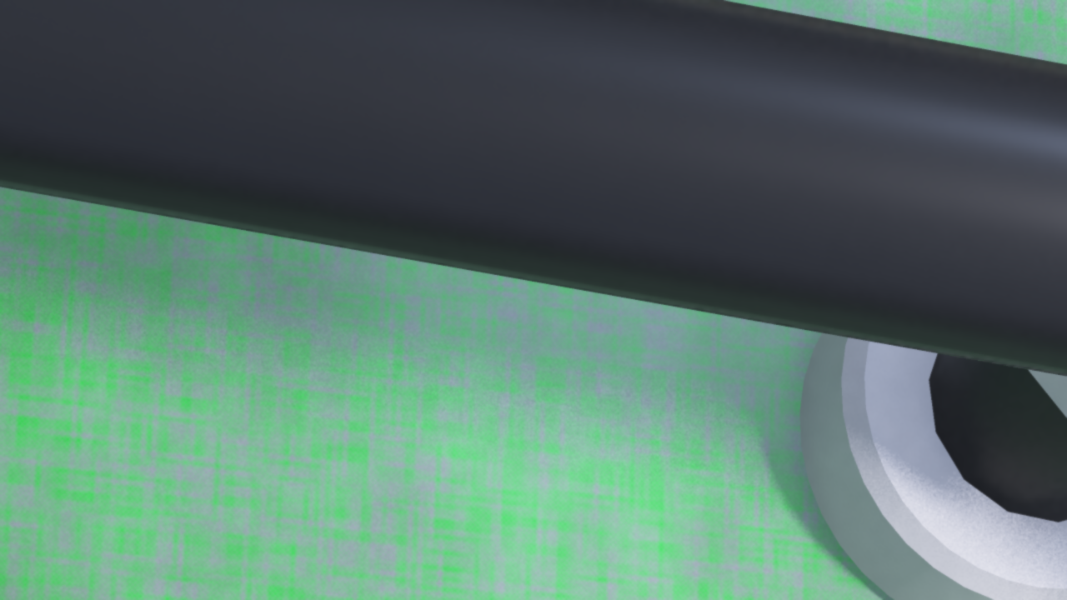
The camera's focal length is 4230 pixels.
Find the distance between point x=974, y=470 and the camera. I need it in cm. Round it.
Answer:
94
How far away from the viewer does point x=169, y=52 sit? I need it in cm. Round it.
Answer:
71
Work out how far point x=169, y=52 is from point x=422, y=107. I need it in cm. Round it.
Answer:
4
